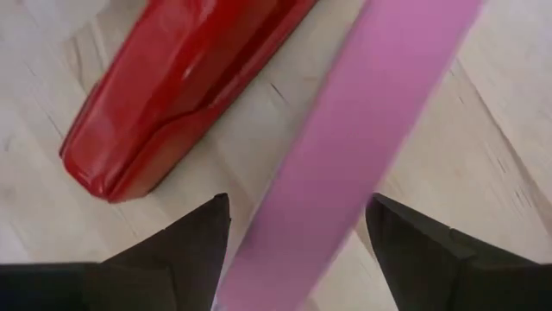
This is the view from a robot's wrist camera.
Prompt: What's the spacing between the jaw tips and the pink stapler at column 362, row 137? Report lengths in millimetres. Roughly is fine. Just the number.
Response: 35

